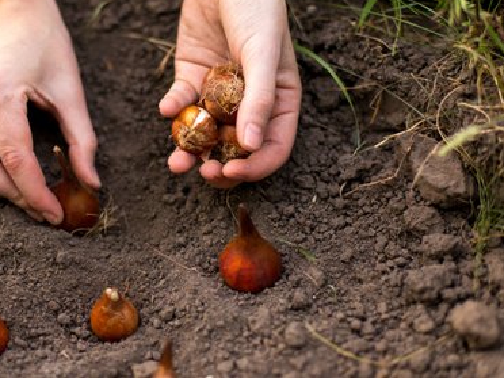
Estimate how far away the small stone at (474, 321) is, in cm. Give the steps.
Edge pixels: (448, 322), (499, 322)
Physical size ≈ 2.5 cm
Size in the image = 499 - 448 = 51 px
Focal length ≈ 1230 px
Depth = focal length * physical size / size in the image = 1230 * 2.5 / 51 = 60.3 cm
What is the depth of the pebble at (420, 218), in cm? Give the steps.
Edge pixels: (402, 220), (443, 220)
Physical size ≈ 2.2 cm
Size in the image = 443 - 402 = 41 px
Depth = focal length * physical size / size in the image = 1230 * 2.2 / 41 = 66.0 cm
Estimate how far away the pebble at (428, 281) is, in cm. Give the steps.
Edge pixels: (403, 283), (452, 283)
Physical size ≈ 2.5 cm
Size in the image = 452 - 403 = 49 px
Depth = focal length * physical size / size in the image = 1230 * 2.5 / 49 = 62.8 cm
